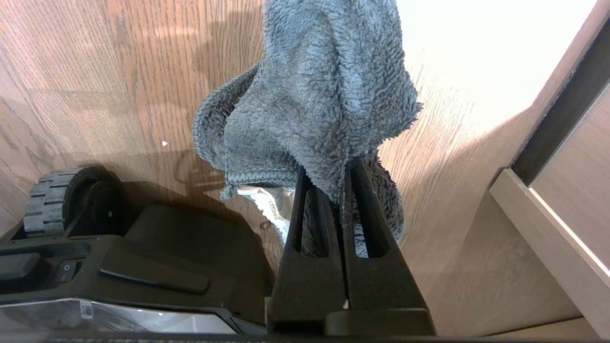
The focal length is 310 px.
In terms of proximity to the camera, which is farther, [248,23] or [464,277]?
[464,277]

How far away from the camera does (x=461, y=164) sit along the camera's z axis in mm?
557

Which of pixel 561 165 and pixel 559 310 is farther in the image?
pixel 559 310

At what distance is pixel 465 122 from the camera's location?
499 millimetres

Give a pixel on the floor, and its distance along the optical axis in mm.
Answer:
(119, 62), 396 mm

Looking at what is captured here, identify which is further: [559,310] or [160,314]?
[559,310]

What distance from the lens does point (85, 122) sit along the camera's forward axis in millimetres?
445

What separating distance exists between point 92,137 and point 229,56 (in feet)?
0.821

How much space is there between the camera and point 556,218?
460mm

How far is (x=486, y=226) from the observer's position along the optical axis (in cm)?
66.6

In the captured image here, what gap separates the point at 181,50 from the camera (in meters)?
0.393

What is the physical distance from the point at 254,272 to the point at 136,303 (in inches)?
8.84

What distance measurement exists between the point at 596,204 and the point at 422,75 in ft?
0.953

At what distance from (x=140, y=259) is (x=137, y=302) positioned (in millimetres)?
52

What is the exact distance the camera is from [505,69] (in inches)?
17.52

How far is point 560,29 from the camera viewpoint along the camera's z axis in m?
0.413

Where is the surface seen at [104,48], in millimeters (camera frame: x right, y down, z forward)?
(-248, -151, 384)

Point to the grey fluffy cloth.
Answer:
[309, 99]

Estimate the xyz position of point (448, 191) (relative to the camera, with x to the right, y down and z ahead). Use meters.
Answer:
(0.287, 0.045, 0.598)
